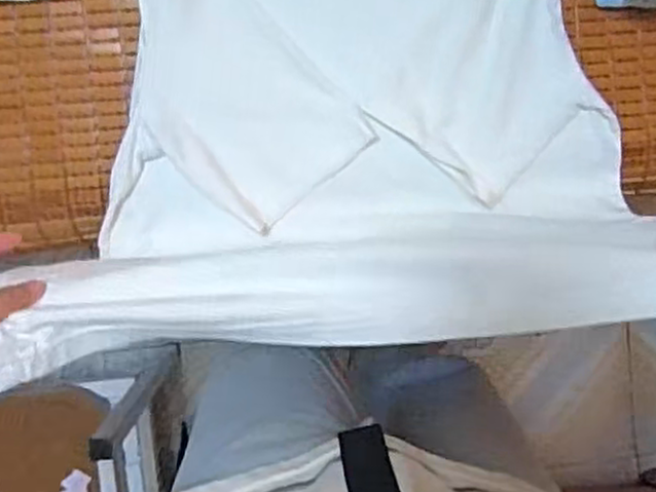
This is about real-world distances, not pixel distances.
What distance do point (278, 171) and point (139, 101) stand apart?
5.79 inches

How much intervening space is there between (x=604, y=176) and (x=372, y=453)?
1.247ft

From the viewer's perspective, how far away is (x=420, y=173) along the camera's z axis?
704 mm

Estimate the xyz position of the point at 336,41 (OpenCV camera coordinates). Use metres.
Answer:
(0.009, -0.200, 0.681)

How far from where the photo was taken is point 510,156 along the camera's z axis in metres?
0.704

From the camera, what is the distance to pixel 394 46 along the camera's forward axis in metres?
0.678

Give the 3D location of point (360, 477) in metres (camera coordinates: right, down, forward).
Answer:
(0.022, 0.146, 0.485)

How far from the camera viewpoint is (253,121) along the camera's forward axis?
70.2cm

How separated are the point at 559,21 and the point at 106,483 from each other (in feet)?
2.468

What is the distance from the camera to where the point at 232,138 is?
70.5 cm

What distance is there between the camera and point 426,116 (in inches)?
27.15

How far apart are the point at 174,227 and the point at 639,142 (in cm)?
48.6

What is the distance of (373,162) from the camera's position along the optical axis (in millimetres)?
705

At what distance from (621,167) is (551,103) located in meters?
0.101

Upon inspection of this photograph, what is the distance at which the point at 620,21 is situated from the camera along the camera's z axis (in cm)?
69.0

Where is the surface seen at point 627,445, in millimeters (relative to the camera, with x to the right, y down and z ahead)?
(541, 352, 1314)

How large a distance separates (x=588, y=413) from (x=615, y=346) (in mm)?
126

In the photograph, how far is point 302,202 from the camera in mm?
720
